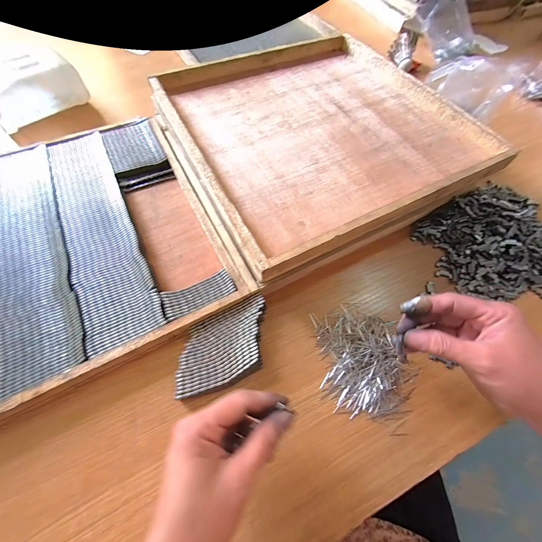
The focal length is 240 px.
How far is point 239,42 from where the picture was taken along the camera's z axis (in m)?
0.597

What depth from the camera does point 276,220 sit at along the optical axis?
0.939 feet

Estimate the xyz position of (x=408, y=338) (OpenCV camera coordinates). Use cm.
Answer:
(12.3, 6.0, 21.8)

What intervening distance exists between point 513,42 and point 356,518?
4.482 ft

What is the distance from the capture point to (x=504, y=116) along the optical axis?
54.3 centimetres

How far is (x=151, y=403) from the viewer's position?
10.11 inches

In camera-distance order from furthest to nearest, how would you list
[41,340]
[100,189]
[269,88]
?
[269,88] > [100,189] > [41,340]

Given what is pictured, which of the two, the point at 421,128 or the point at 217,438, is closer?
the point at 217,438

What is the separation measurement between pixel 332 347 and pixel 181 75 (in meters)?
0.493

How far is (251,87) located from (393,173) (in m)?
0.288

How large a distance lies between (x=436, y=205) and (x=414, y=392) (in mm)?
263

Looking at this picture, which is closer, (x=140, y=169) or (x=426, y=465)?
(x=426, y=465)

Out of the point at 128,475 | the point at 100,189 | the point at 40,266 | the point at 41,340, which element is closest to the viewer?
the point at 128,475

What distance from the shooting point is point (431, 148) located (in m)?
0.358

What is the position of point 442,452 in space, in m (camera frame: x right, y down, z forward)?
(0.172, 0.182, 0.244)

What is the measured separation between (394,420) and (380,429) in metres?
0.019

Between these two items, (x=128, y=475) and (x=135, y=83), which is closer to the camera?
(x=128, y=475)

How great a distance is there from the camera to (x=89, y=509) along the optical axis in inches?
8.48

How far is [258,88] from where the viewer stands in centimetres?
41.9

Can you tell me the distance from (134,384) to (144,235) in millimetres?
193

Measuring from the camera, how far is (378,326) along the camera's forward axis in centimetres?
29.5

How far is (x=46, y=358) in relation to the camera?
0.810ft

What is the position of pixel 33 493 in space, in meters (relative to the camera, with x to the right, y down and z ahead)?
(-0.211, 0.198, 0.216)
